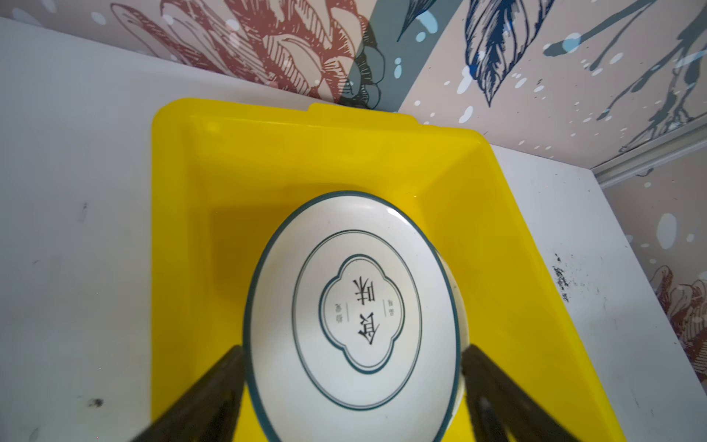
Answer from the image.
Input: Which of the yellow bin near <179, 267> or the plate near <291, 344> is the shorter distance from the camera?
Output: yellow bin
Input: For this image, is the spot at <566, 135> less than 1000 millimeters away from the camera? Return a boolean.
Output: true
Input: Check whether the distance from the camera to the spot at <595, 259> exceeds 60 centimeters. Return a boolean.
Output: false
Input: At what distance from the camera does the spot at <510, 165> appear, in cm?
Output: 42.3
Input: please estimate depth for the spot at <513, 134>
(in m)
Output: 0.439
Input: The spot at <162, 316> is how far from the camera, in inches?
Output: 3.5
